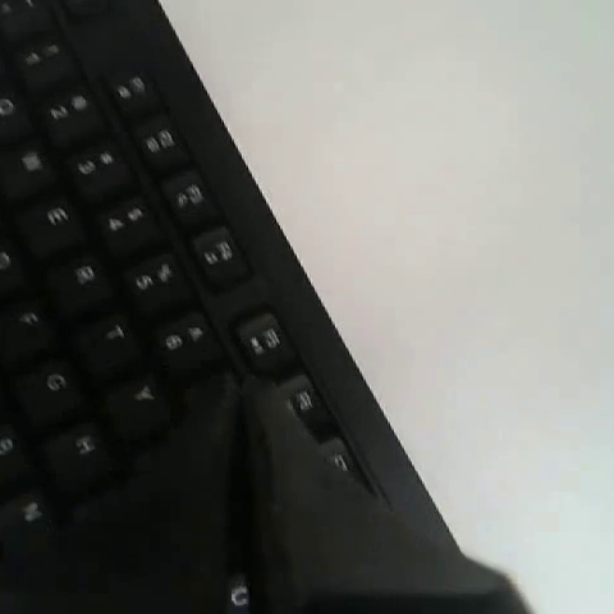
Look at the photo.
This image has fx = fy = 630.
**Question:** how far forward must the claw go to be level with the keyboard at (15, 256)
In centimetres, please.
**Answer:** Roughly 6.4 centimetres

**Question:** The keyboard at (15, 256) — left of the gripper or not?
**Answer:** Yes

